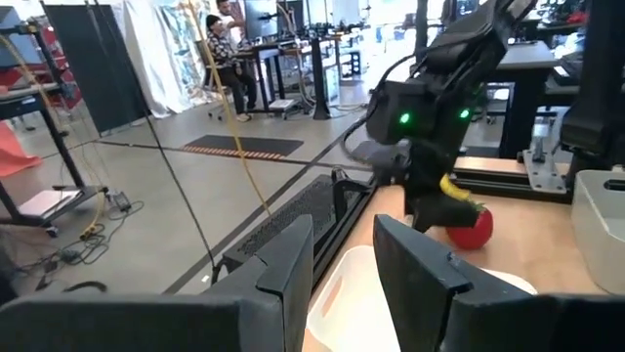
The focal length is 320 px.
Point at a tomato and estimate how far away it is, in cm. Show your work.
Location: (470, 239)
Edges: (454, 243), (492, 222)
Span in pixels = sqrt((492 - 454)^2 + (243 - 222)^2) = 43 px
Real span: about 6.0 cm
Depth = focal length * real span / span in pixels = 320 * 6.0 / 43 = 44.7 cm
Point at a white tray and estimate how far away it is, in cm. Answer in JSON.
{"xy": [354, 328], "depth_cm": 37.2}
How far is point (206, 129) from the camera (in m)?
4.152
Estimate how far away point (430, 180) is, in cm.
40.8
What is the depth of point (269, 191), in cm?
248.6
